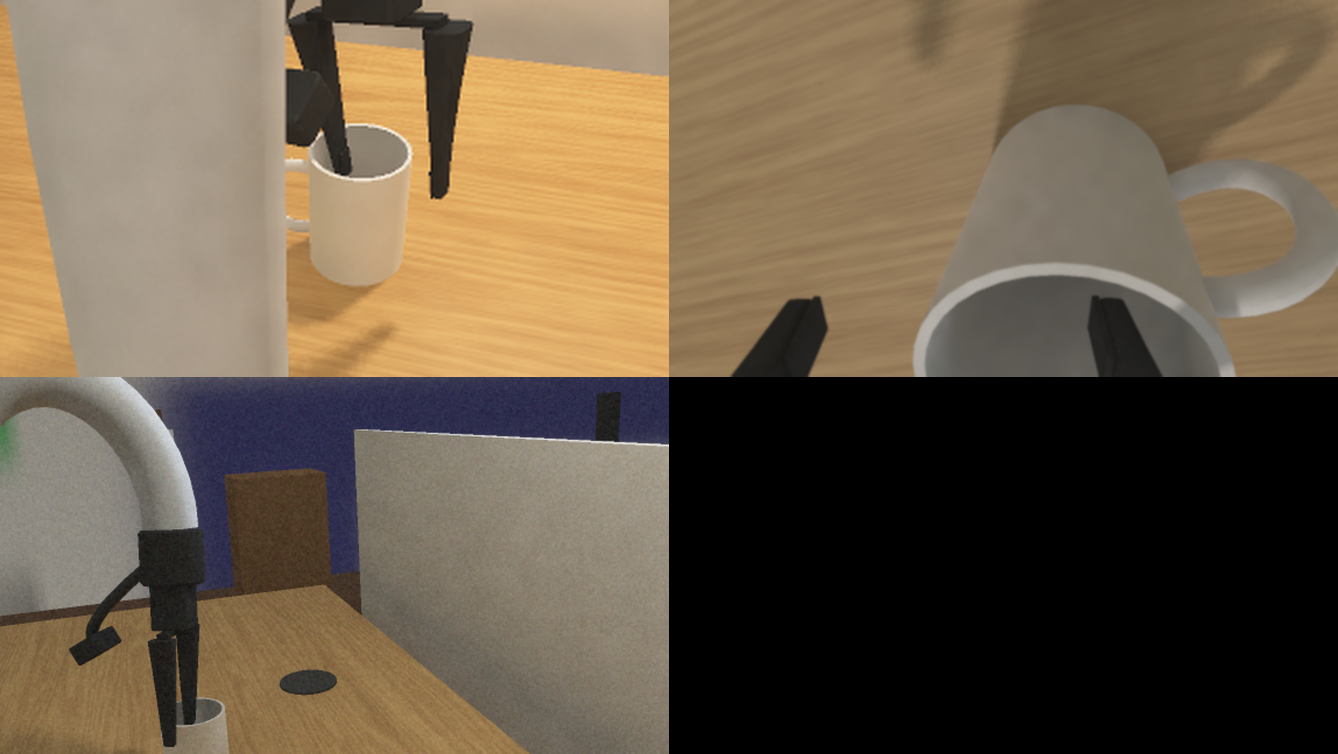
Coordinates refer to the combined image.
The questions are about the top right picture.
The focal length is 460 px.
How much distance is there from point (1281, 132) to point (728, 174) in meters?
0.244

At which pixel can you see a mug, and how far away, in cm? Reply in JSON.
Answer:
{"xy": [1107, 228], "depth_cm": 10.4}

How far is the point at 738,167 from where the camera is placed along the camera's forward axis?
22.0 cm

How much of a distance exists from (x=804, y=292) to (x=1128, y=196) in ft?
0.669

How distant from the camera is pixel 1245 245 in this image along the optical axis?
0.198m

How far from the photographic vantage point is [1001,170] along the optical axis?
0.494 ft

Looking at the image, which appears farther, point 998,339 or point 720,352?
point 720,352

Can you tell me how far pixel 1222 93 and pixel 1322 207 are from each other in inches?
2.61

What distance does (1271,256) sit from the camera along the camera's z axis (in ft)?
0.650

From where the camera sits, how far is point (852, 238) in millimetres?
230

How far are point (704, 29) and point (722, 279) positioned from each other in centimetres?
14.2

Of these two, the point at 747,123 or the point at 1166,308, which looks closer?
the point at 1166,308

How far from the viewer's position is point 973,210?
0.460ft

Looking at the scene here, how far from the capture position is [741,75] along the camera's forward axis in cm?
19.6

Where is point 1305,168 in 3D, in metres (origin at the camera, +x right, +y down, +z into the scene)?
(0.117, -0.008, 0.178)

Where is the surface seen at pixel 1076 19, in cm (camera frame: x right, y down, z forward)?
(2.6, -6.1, 16.5)

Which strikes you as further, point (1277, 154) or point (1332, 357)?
point (1332, 357)

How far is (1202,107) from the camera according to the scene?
6.80 inches
